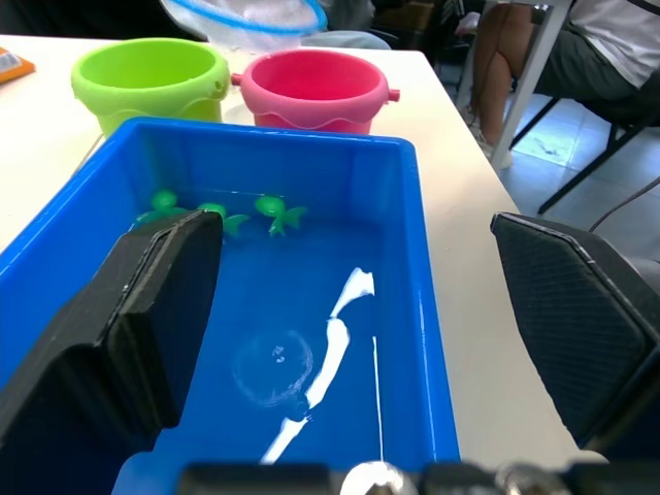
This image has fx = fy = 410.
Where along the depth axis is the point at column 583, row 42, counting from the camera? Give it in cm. 113.9 centimetres
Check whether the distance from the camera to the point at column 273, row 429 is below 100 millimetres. no
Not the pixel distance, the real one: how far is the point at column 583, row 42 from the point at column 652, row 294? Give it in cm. 140.1 centimetres
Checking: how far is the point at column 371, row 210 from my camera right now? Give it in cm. 28.3 centimetres
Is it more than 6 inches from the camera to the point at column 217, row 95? yes
